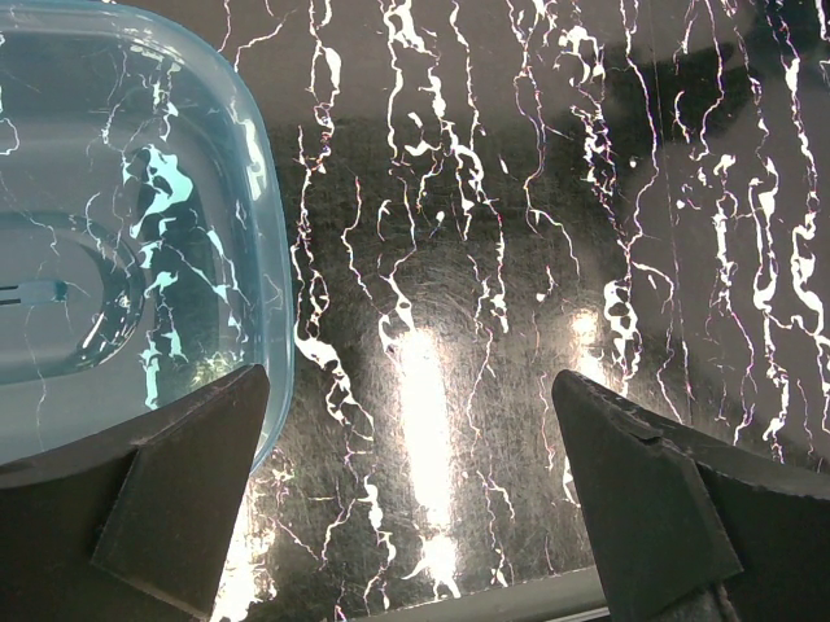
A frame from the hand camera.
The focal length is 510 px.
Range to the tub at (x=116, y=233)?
30.3 centimeters
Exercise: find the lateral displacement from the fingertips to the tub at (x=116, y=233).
Left: 18.1 centimeters
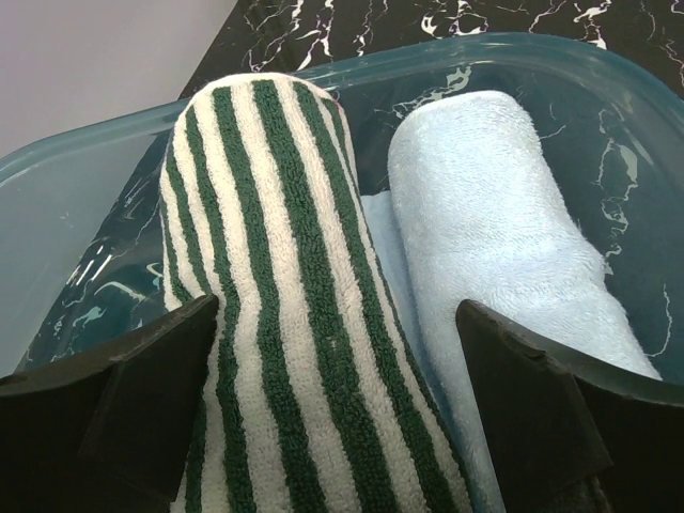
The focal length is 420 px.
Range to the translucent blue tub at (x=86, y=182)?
25.2 centimeters
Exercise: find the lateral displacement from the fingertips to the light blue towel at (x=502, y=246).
Right: 5.9 centimeters
